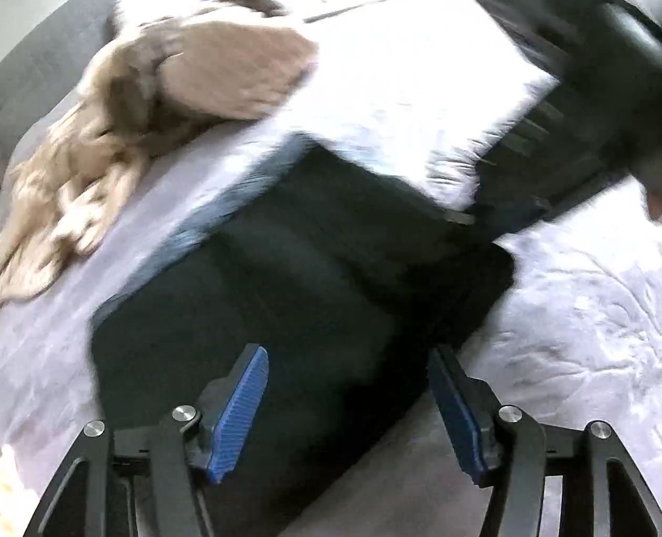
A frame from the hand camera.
foreground pick, pixel column 236, row 172 vs the black pants at column 302, row 285: black pants at column 302, row 285
the lavender bedspread at column 597, row 327 depth from viewpoint (millimetres): 133
distance from camera to pixel column 409, row 409 (millimetres): 159
depth offset pixel column 433, row 157 relative to pixel column 487, row 500 (millimetres): 120
nearer item, pixel column 542, row 287 vs pixel column 156, row 91: pixel column 542, row 287
distance from the black pants at column 302, row 285 to the lavender bedspread at column 597, row 327 (millimetres): 174
